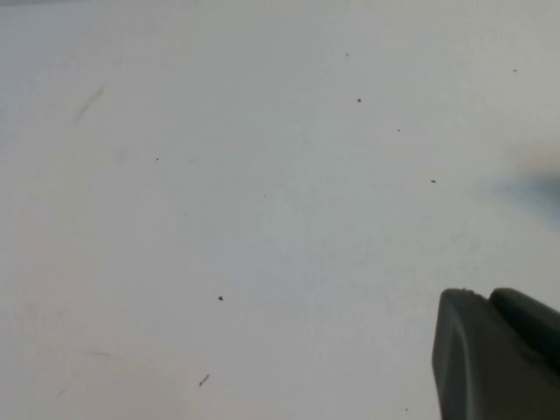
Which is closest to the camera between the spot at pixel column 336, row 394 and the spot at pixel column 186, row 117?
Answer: I'd say the spot at pixel column 336, row 394.
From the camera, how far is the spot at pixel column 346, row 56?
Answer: I'd say 379 mm.
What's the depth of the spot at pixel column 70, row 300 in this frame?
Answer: I'd estimate 255 mm.
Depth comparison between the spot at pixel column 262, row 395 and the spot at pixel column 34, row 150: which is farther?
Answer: The spot at pixel column 34, row 150 lies farther out.
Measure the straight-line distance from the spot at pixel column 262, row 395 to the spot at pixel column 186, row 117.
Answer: About 197 mm.
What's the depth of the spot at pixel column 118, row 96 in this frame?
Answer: Somewhere near 370 mm.
